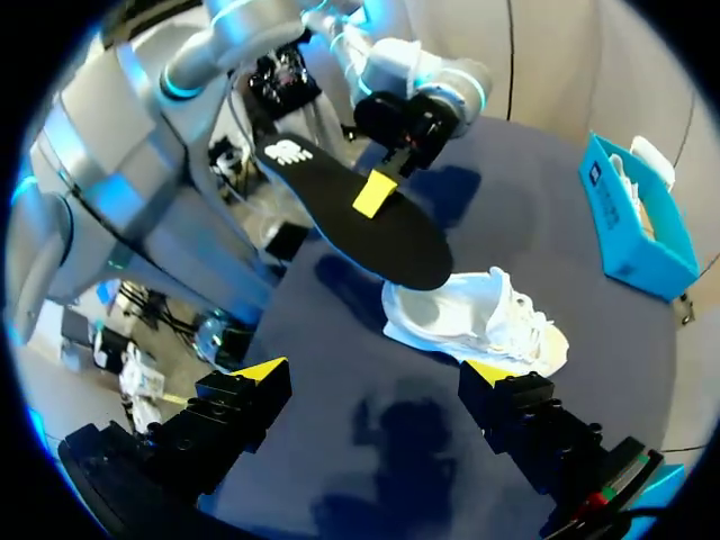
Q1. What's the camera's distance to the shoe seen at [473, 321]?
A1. I'd estimate 31.9 centimetres.

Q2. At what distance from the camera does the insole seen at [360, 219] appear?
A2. Maybe 21.2 centimetres.

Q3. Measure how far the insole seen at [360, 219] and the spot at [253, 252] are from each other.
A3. approx 69.2 centimetres

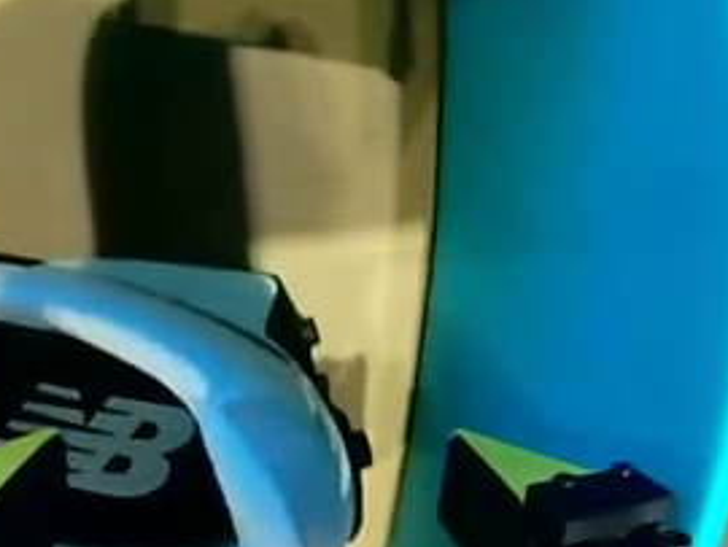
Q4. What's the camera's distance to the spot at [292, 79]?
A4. I'd estimate 19.4 centimetres.

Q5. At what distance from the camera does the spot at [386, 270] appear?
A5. Maybe 20.7 centimetres.

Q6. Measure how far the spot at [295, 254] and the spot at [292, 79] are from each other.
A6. approx 6.3 centimetres

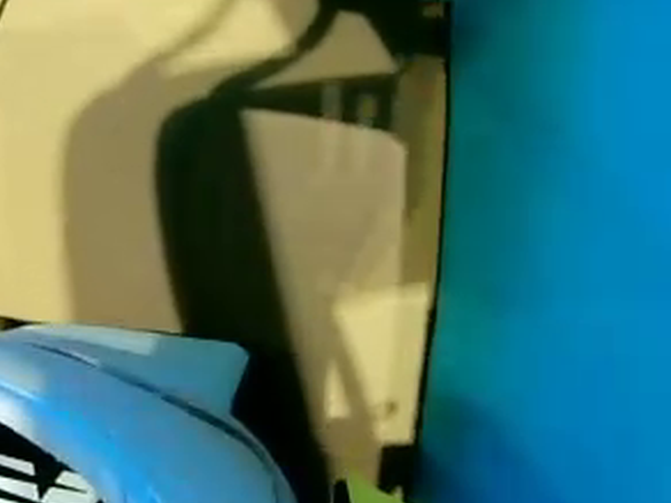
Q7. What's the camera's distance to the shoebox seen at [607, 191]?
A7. I'd estimate 9.2 centimetres.

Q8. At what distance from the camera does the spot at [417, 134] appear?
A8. Maybe 19.4 centimetres.

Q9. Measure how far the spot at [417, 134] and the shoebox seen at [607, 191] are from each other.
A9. approx 11.1 centimetres

